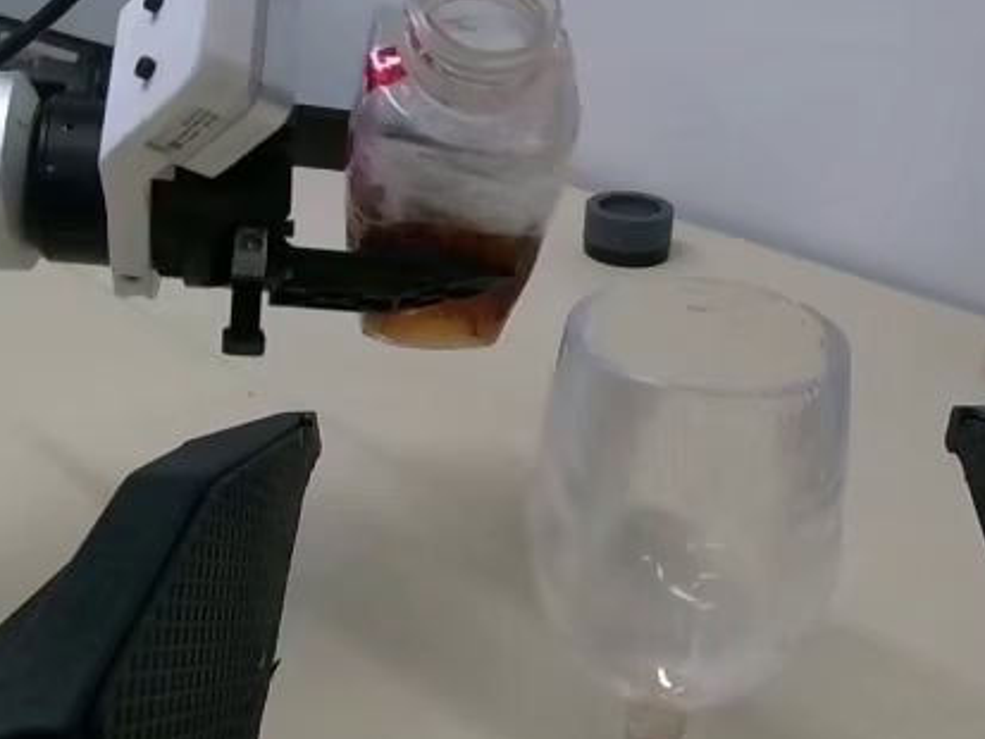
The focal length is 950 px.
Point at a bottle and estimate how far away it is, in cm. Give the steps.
Position in the image: (461, 137)
Edges: (352, 123), (566, 173)
Apparent span = √((566 - 352)² + (173 - 123)²) = 220 px
True span ≈ 5.8 cm
Depth = focal length · true span / apparent span = 950 · 5.8 / 220 = 25.0 cm
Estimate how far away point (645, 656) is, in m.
0.197
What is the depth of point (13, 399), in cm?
45.4
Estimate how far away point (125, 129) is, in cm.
21.7
